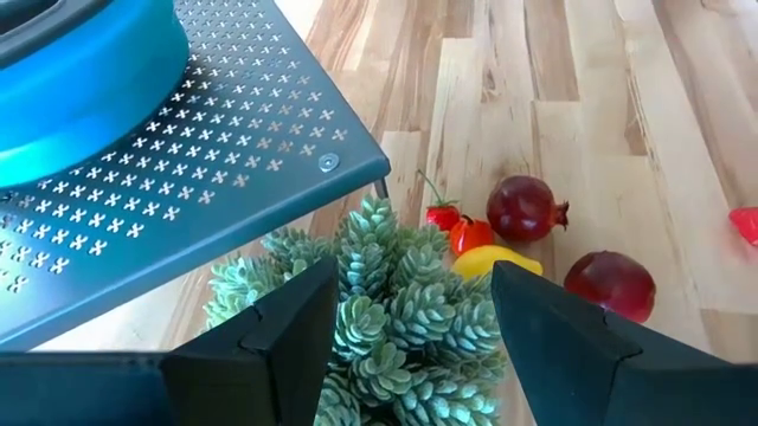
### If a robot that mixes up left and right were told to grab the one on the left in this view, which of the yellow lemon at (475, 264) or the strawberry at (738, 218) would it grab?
the strawberry

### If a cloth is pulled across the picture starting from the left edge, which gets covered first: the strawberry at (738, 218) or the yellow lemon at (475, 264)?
the yellow lemon

